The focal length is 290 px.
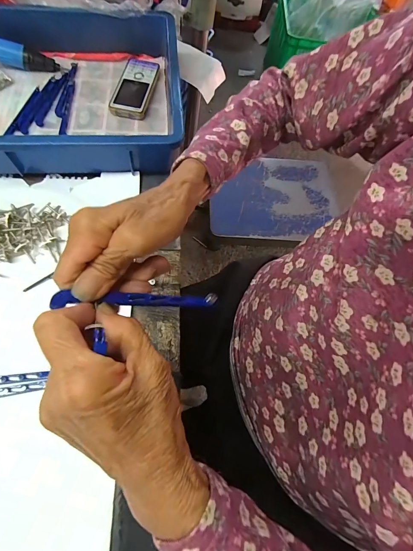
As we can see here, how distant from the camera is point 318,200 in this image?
1127 mm

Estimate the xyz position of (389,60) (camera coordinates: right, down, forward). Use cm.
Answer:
(12.1, -14.4, 18.2)

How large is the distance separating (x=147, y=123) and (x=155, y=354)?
389mm

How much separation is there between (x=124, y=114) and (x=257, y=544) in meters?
0.49

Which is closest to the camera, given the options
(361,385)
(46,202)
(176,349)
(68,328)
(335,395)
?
(68,328)

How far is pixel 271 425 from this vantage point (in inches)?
11.48

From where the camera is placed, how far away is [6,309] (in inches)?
12.08

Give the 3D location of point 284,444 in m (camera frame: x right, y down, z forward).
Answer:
(0.070, 0.151, 0.283)

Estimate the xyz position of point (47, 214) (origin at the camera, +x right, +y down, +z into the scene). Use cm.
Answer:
(-20.1, -7.8, 34.4)

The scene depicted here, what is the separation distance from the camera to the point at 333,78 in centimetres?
21.9

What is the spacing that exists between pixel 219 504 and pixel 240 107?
0.938 ft

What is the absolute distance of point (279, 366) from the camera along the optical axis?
28.0 cm

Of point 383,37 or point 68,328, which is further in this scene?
point 383,37

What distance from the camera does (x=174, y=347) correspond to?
308 mm

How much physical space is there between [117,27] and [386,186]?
1.671ft

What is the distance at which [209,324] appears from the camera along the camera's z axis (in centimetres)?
41.7

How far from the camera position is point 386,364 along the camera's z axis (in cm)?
20.0

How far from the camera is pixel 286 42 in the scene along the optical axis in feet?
4.20

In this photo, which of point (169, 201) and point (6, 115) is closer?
point (169, 201)

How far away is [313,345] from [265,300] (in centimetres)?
6.3

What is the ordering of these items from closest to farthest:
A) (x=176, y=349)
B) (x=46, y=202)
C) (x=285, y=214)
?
(x=176, y=349), (x=46, y=202), (x=285, y=214)

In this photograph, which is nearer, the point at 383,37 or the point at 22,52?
the point at 383,37

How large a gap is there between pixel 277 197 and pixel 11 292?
101.3cm
